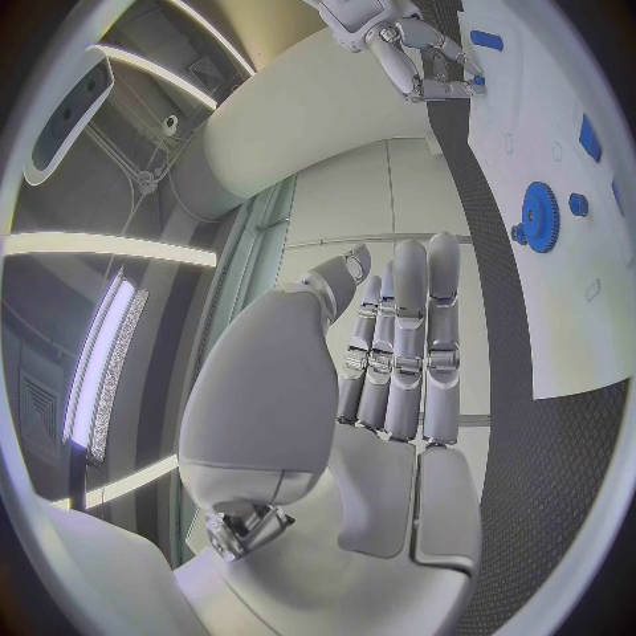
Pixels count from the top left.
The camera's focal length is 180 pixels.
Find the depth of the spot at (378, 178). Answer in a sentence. Looking through the camera, the spot at (378, 178) is about 46.3 inches away.
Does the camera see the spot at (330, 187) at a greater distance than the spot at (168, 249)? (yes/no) Yes
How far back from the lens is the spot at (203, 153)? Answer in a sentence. The distance between the lens and the spot at (203, 153) is 40.9 inches.
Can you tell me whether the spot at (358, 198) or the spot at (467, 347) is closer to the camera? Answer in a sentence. When the spot at (358, 198) and the spot at (467, 347) are compared by distance to the camera, the closer is the spot at (467, 347).
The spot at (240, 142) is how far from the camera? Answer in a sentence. The camera sees the spot at (240, 142) at a depth of 39.9 inches.
